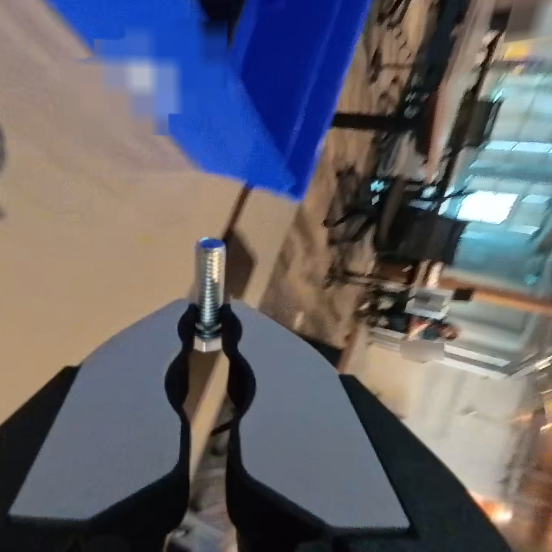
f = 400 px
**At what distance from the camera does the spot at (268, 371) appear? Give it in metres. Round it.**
I'd say 0.09 metres.

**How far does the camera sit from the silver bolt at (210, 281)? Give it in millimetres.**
Looks like 123 millimetres.

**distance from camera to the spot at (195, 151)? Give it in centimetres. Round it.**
I'd say 35 centimetres.

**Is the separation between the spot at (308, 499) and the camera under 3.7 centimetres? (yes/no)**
no

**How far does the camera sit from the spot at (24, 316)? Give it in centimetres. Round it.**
Approximately 24 centimetres.

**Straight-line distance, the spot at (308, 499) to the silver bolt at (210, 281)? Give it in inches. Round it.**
Roughly 3 inches in a straight line.

